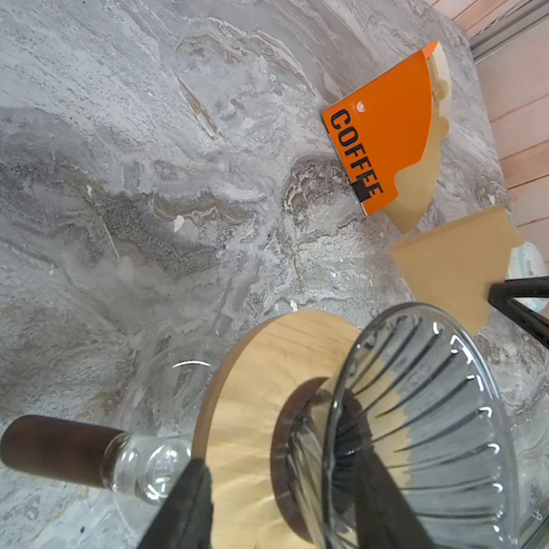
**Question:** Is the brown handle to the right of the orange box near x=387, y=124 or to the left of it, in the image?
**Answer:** Left

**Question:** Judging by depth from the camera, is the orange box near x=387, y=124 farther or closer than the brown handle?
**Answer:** Farther

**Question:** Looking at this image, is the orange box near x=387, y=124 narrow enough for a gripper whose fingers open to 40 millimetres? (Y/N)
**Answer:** N

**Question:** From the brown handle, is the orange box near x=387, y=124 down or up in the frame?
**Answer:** Up

